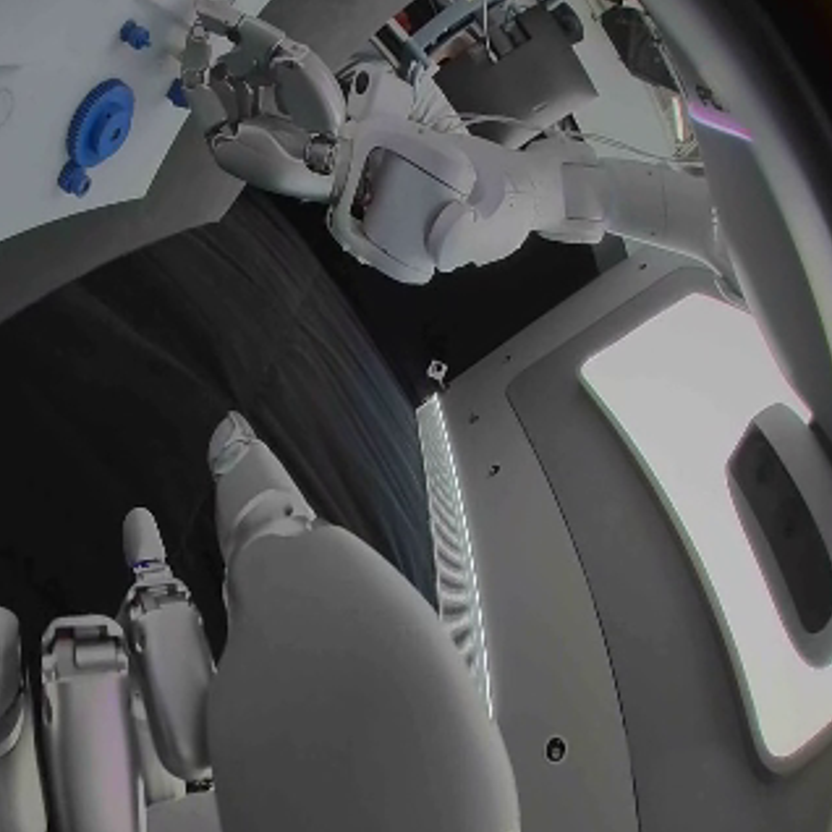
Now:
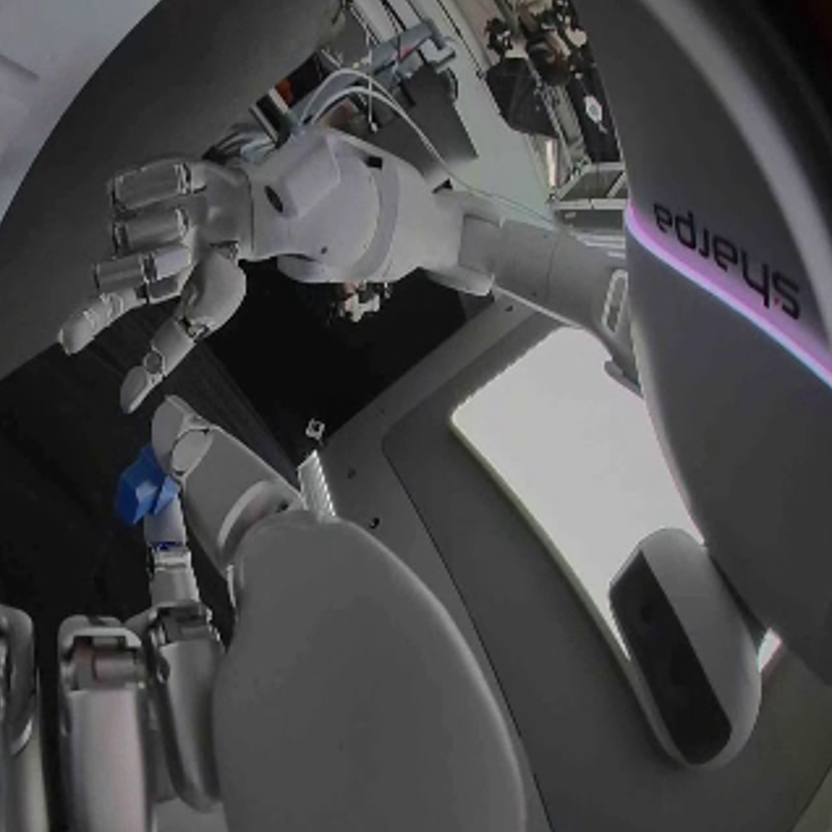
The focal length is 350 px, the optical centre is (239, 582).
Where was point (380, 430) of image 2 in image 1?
[506, 377]
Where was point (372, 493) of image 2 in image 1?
[494, 439]
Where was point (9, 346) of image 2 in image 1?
[186, 203]
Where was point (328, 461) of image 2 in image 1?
[449, 405]
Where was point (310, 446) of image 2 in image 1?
[431, 387]
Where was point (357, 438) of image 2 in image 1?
[481, 383]
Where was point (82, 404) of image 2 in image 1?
[221, 304]
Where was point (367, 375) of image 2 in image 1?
[494, 320]
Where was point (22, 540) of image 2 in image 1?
[170, 400]
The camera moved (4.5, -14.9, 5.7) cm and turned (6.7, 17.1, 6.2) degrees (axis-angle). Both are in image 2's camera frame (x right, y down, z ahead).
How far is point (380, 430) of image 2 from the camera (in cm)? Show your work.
Match in image 1: (506, 377)
Lens distortion: too large to triangulate
Depth ≈ 242.3 cm
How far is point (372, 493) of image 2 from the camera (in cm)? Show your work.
Match in image 1: (494, 439)
Lens distortion: too large to triangulate
Depth ≈ 221.9 cm
